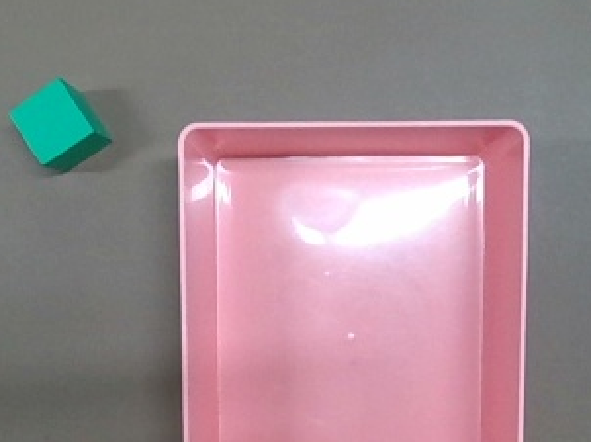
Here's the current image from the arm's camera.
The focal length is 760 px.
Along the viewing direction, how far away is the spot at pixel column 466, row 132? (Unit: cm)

54.5

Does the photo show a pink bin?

yes

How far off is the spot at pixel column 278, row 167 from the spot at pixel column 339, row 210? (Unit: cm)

6.1

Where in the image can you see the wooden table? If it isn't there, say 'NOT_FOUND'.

NOT_FOUND

